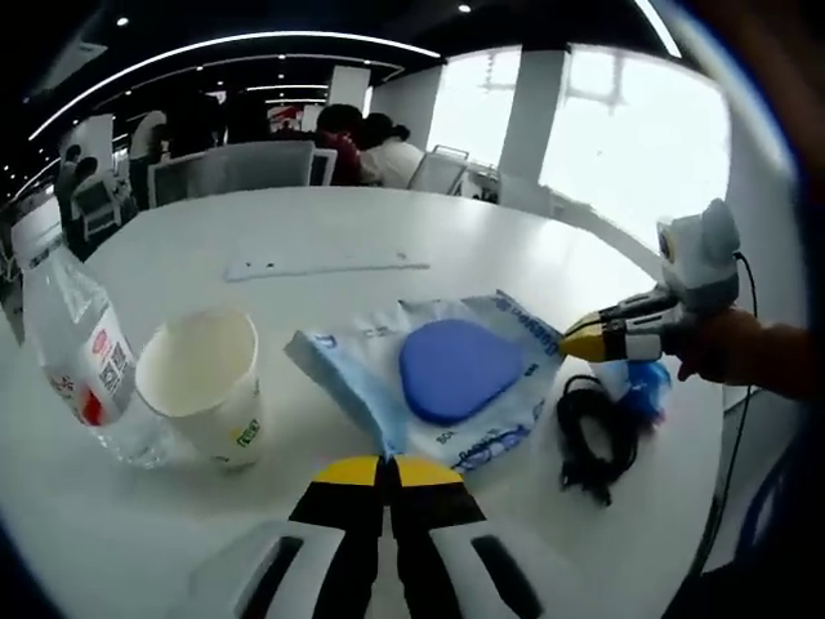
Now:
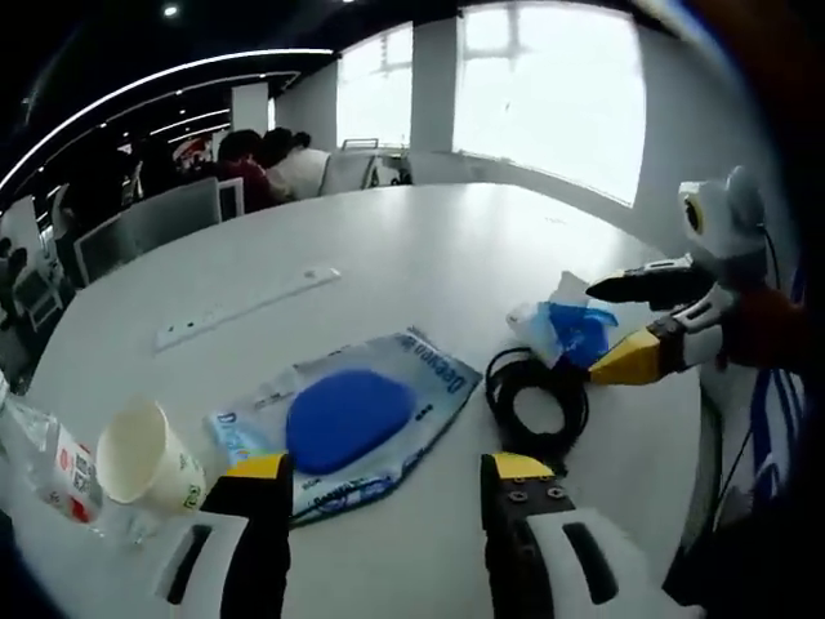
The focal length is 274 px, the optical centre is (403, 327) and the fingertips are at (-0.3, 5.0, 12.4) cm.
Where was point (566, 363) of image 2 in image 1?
[629, 402]
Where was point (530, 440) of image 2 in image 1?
[589, 462]
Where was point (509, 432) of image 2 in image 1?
[575, 449]
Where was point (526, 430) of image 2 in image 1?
[589, 451]
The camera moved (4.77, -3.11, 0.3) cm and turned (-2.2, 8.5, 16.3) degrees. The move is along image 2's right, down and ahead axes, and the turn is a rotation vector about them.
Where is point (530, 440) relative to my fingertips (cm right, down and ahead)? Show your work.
In image 1: (589, 462)
Lens distortion: noticeable, but triangulation still works here
With the camera's turn undone = (589, 462) rotated by (2.2, -8.5, -16.3) degrees = (558, 392)
Disparity in y = 392 − 440 = -48 px
Pixels from centre = 392 − 327 = 65 px
Depth = (focal length × move down − pixels from centre × move ahead) / disparity = (274 × (-3.11) − 65 × 0.3) / (-48) = (-852.14 − 19.5) / (-48) = -871.64 / (-48) = 18.2 cm
Right of the camera ≈ 9.8 cm
Down from the camera ≈ 8.7 cm
From the fingertips = (right, down, depth) − fingertips = (9.8, 8.7, 18.2) − (-0.3, 5.0, 12.4) = (10.1, 3.7, 5.8) cm
Between the fingers? no
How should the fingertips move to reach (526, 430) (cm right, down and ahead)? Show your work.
In image 1: (589, 451)
Lens distortion: noticeable, but triangulation still works here
With the camera's turn undone = (589, 451) rotated by (2.2, -8.5, -16.3) degrees = (556, 383)
Disparity in y = 383 − 430 = -47 px
Pixels from centre = 383 − 327 = 56 px
Depth = (focal length × move down − pixels from centre × move ahead) / disparity = (274 × (-3.11) − 56 × 0.3) / (-47) = (-852.14 − 16.8) / (-47) = -868.94 / (-47) = 18.5 cm
Right of the camera ≈ 9.5 cm
Down from the camera ≈ 7.9 cm
From the fingertips = (right, down, depth) − fingertips = (9.5, 7.9, 18.5) − (-0.3, 5.0, 12.4) = (9.8, 2.9, 6.1) cm
Between the fingers? no
